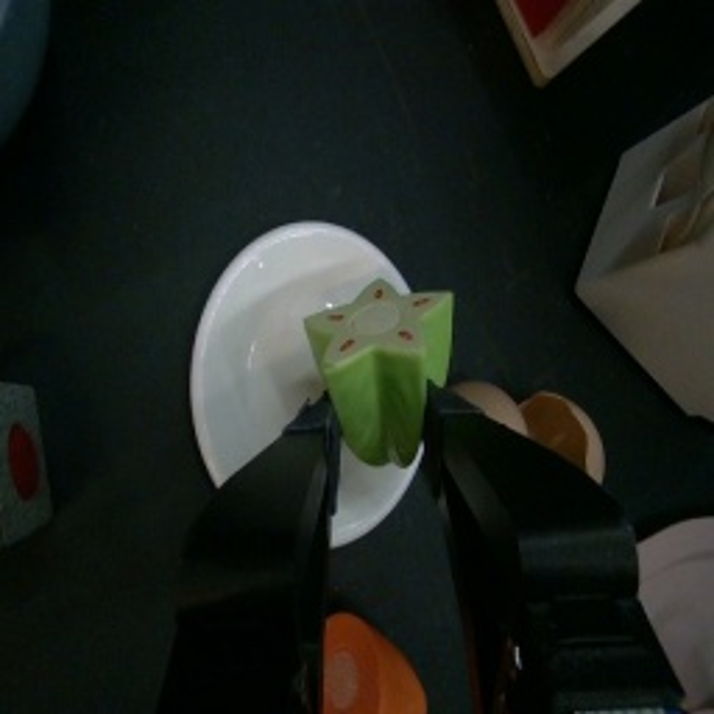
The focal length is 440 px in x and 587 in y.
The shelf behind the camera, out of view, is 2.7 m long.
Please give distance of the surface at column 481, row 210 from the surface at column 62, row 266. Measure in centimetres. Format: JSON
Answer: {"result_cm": 19.3}
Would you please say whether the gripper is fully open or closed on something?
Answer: Closed on an object
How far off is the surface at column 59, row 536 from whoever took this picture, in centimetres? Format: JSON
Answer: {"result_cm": 16.1}
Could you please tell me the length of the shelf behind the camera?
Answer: 2.7 m
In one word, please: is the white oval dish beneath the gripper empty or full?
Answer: Empty
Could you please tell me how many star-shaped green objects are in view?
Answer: There is one star-shaped green object.
